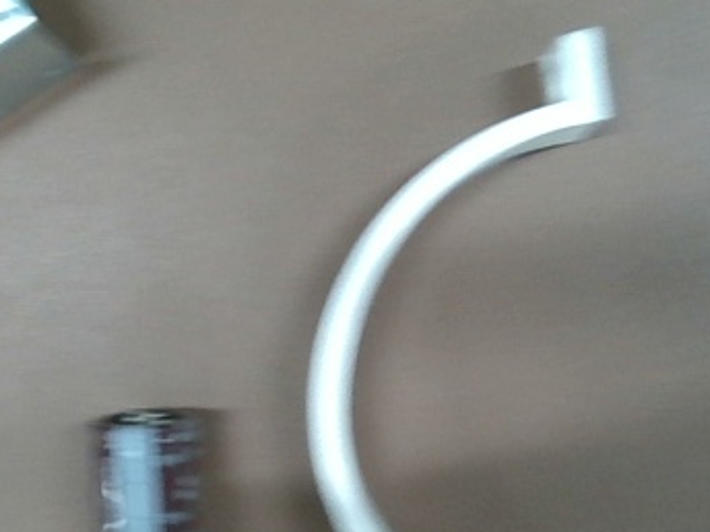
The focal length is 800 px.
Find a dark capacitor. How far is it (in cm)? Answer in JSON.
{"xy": [155, 524], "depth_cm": 21.7}
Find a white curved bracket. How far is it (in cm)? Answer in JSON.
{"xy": [333, 421], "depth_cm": 21.8}
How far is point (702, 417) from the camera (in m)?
0.239
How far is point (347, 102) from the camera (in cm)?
23.4
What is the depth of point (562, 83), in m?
0.213
